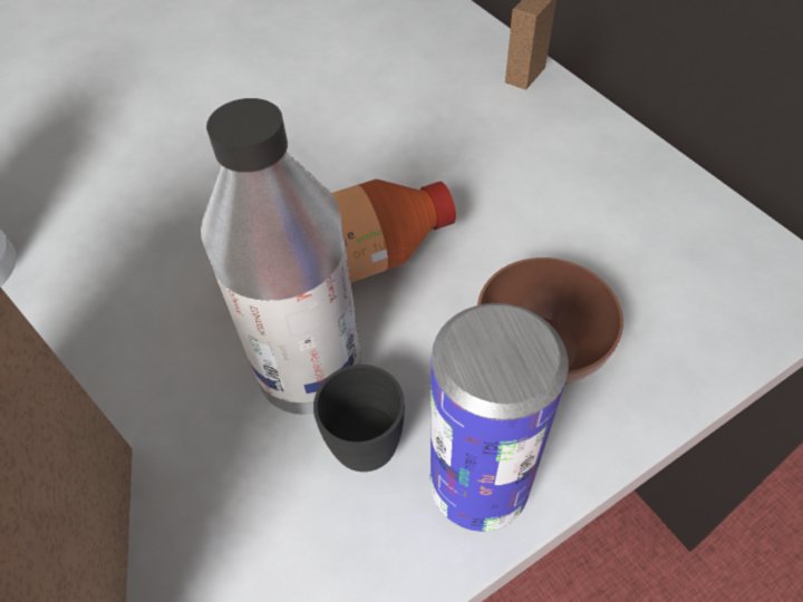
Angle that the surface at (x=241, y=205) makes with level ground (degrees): 63
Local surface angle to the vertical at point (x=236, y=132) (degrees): 90
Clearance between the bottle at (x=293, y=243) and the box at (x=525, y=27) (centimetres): 28
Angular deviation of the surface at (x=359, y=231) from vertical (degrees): 49
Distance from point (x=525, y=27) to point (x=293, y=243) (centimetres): 34
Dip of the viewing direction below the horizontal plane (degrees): 53
